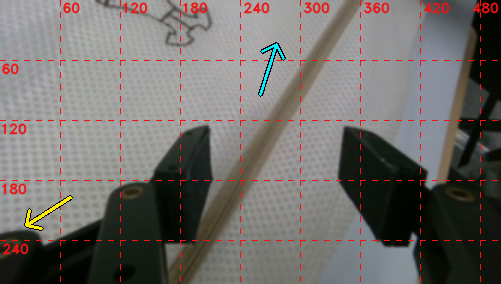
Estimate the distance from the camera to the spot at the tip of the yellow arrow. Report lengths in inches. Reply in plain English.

The spot at the tip of the yellow arrow appears at a camera distance of 4.4 inches.

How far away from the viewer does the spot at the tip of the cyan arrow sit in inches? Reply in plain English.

The spot at the tip of the cyan arrow is at a depth of 7.6 inches.

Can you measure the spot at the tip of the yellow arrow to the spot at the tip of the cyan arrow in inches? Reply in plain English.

Going straight from the spot at the tip of the yellow arrow to the spot at the tip of the cyan arrow covers 7.1 inches.

